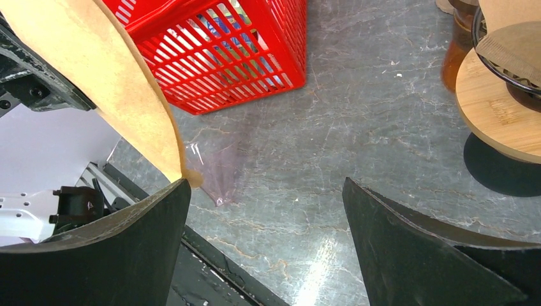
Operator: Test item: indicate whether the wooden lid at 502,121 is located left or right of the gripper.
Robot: right
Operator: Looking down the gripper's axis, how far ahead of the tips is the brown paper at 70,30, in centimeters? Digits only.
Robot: 2.2
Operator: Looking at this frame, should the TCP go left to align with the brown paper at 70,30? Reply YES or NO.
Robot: YES
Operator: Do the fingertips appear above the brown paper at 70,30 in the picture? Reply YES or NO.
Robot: NO
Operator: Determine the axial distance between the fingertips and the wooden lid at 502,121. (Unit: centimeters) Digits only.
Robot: 5.3
